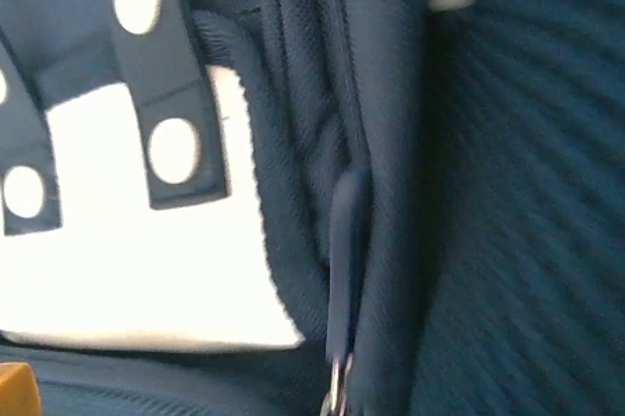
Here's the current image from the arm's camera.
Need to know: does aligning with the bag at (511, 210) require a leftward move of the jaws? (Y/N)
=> N
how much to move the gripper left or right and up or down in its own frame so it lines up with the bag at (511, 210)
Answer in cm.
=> The gripper should go 4.0 cm right and 3.1 cm up.
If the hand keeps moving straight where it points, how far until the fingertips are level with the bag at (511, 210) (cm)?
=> 0.8 cm or so.
